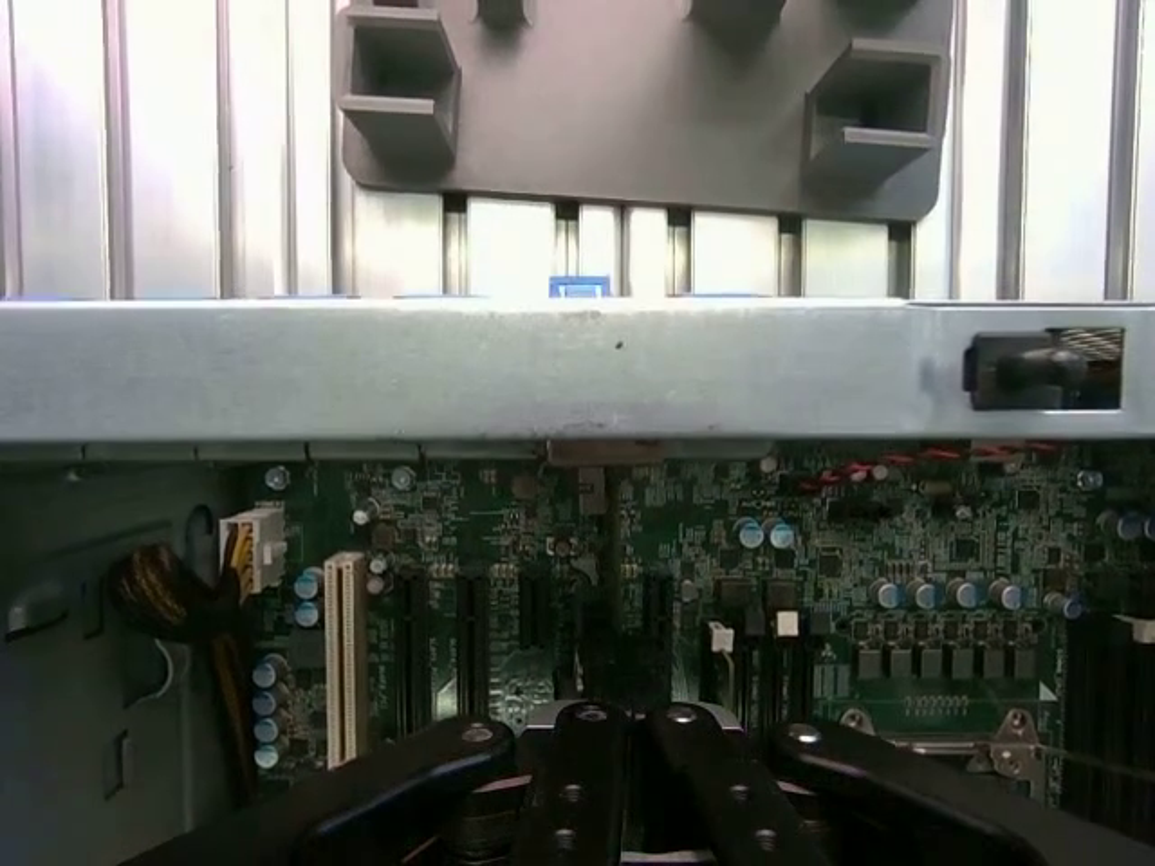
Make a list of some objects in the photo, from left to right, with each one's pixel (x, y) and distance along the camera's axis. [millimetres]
1. black cable bundle: [157, 596]; 168 mm
2. green computer motherboard: [924, 596]; 229 mm

